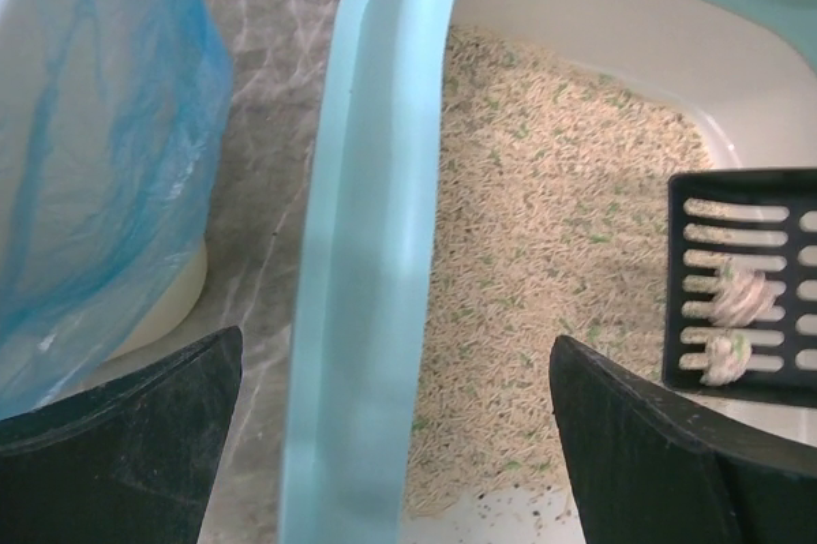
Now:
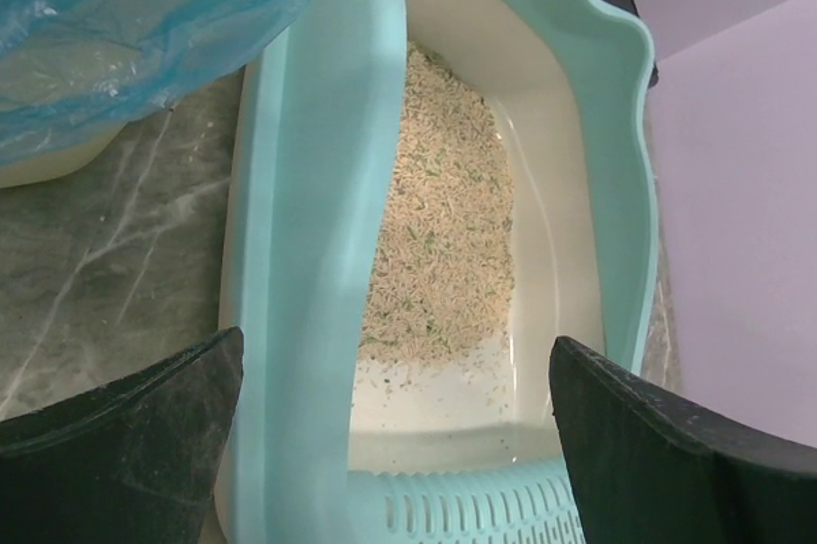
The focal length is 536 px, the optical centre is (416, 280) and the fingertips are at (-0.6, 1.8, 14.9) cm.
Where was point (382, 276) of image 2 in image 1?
[525, 387]
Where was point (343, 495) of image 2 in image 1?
out of view
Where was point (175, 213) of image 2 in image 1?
[281, 345]
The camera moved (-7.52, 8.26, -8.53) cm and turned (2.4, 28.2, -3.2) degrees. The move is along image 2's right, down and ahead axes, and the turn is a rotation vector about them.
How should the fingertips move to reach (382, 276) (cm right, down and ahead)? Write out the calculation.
In image 1: (525, 387)
Lens distortion: small
Corrected for the turn = (525, 387) rotated by (-2.4, -28.2, 3.2) degrees = (248, 413)
Disparity in y = 413 − 276 = 137 px
Pixels from centre = 413 − 280 = 133 px
Depth = (focal length × move down − pixels from centre × move ahead) / disparity = (536 × 8.26 − 133 × (-8.53)) / 137 = (4427.36 − (-1134.49)) / 137 = 5561.85 / 137 = 40.6 cm
Right of the camera = (x − centre x) × depth / focal length = (382 − 416) × 40.6 / 536 = -2.6 cm
Down from the camera = (y − centre y) × depth / focal length = (276 − 280) × 40.6 / 536 = -0.3 cm
From the fingertips = (right, down, depth) − fingertips = (-2.6, -0.3, 40.6) − (-0.6, 1.8, 14.9) = (-2.0, -2.1, 25.7) cm
If I closed now, would that point be between the fingertips? no
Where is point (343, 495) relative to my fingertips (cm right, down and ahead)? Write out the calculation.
In image 1: out of view, so can't triangulate
Depth ≈ 23.4 cm
Right of the camera = (x − centre x) × depth / focal length = (343 − 416) × 23.4 / 536 = -3.2 cm
Down from the camera = (y − centre y) × depth / focal length = (495 − 280) × 23.4 / 536 = 9.4 cm
From the fingertips = (right, down, depth) − fingertips = (-3.2, 9.4, 23.4) − (-0.6, 1.8, 14.9) = (-2.6, 7.6, 8.5) cm
If I closed now, would that point be between the fingertips? no
